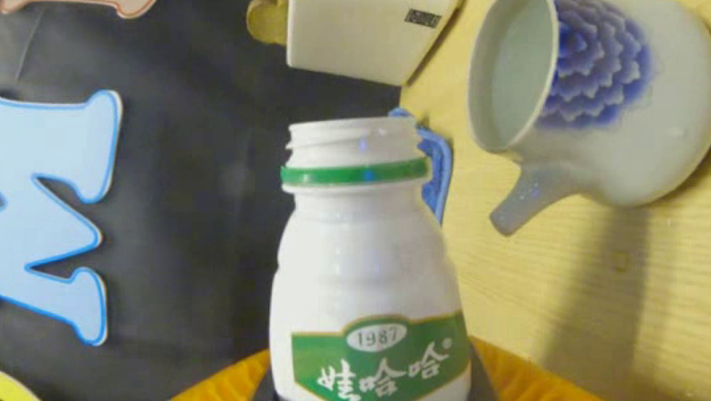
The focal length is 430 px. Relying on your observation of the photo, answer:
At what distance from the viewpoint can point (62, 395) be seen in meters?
0.474

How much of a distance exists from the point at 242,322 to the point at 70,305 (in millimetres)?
253

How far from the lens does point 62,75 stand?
0.480 m

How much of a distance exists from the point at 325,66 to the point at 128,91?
0.909 feet

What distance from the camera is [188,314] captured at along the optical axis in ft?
1.664

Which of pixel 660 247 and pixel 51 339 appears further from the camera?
pixel 51 339

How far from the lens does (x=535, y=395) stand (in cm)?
9.6

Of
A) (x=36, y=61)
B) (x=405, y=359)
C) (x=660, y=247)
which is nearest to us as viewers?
(x=405, y=359)

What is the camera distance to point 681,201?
12.0 cm

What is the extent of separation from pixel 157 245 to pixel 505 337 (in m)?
0.439

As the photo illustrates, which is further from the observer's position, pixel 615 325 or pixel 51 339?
pixel 51 339

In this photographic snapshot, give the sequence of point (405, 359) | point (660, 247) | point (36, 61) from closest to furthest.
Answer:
1. point (405, 359)
2. point (660, 247)
3. point (36, 61)

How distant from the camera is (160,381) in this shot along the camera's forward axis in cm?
50.1

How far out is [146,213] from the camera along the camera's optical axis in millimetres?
499

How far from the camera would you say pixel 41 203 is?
468mm

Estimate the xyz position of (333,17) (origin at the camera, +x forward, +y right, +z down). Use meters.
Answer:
(0.373, -0.023, -0.201)

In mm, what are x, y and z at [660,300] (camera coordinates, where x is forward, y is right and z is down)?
(124, 114, 46)

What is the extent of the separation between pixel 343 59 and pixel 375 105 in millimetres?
107

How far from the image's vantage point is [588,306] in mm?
167

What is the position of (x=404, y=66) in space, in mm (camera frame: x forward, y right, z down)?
(465, 57, -177)

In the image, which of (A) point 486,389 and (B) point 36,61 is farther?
(B) point 36,61

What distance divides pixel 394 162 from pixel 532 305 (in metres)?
0.165

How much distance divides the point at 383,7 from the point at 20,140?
54.1 cm
